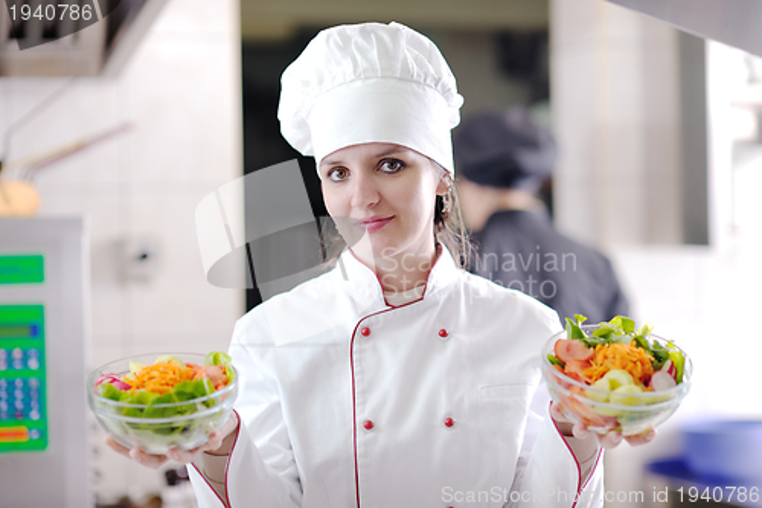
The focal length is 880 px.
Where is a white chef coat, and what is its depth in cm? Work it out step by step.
Pixel: (397, 398)
Edges: (241, 392), (598, 456)
Apparent size = sqrt((598 - 241)**2 + (456 - 392)**2) = 363 px
Real size ~ 56.4 cm
Distance = focal length * real size / apparent size = 880 * 56.4 / 363 = 136.7 cm
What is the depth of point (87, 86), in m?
2.289
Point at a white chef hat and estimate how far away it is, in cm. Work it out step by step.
Pixel: (369, 93)
Edges: (281, 90), (462, 98)
Apparent size = sqrt((462 - 281)**2 + (98 - 90)**2) = 181 px
Real size ~ 27.3 cm
Distance = focal length * real size / apparent size = 880 * 27.3 / 181 = 132.7 cm
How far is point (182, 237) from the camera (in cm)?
234.2
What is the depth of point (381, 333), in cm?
139.1
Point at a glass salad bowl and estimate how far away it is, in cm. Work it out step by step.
Pixel: (162, 409)
Edges: (90, 406), (233, 401)
Apparent size = sqrt((233 - 90)**2 + (406 - 401)**2) = 143 px
Real size ~ 17.4 cm
Distance = focal length * real size / apparent size = 880 * 17.4 / 143 = 107.1 cm
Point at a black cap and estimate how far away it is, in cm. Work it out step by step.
Pixel: (503, 150)
Edges: (453, 142), (555, 159)
Apparent size = sqrt((555 - 453)**2 + (159 - 142)**2) = 103 px
Real size ~ 25.6 cm
Distance = focal length * real size / apparent size = 880 * 25.6 / 103 = 218.7 cm
